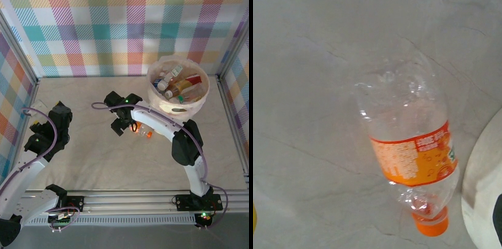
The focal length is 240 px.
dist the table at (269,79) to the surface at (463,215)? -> 22.0 centimetres
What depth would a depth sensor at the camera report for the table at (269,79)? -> 17.5 centimetres
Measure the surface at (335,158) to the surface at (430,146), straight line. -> 8.4 centimetres
